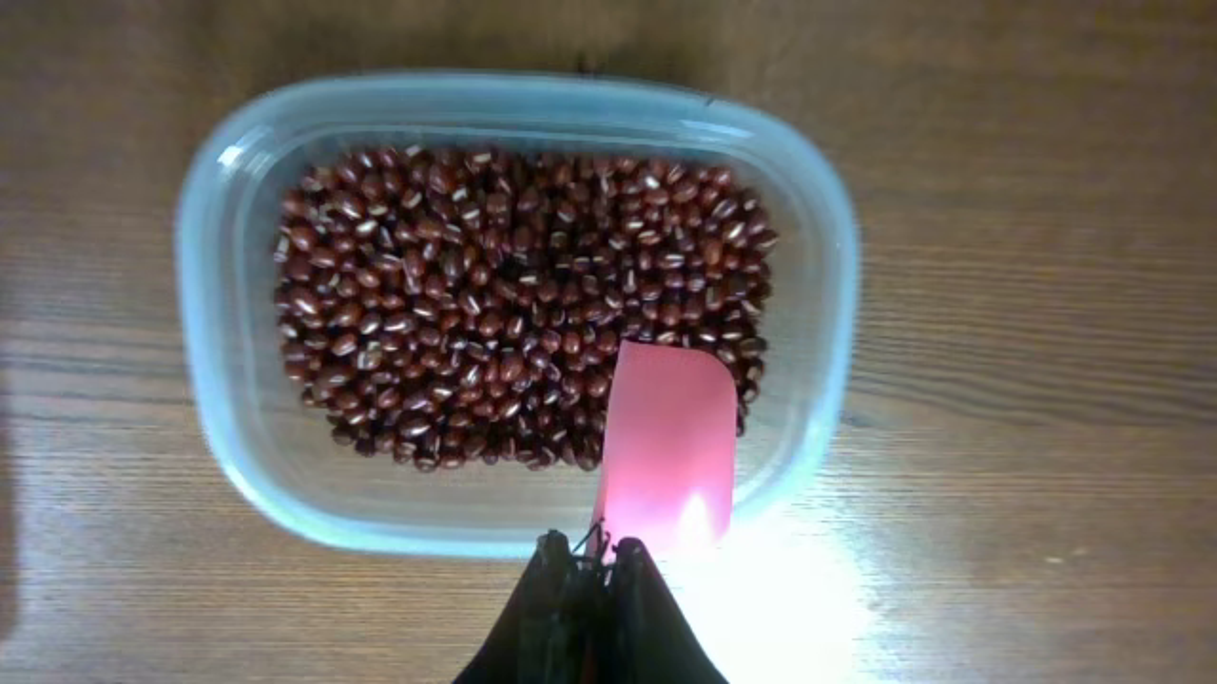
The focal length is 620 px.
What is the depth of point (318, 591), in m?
0.245
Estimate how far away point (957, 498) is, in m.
0.258
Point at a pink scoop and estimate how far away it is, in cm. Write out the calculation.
Position in the image: (670, 447)
Edges: (603, 448), (734, 472)
Size in the image = sqrt((734 - 603)**2 + (472 - 448)**2) = 133 px
Actual size ~ 2.4 cm
Distance from the camera = focal length * actual size / size in the image = 620 * 2.4 / 133 = 11.2 cm
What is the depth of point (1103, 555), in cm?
27.1
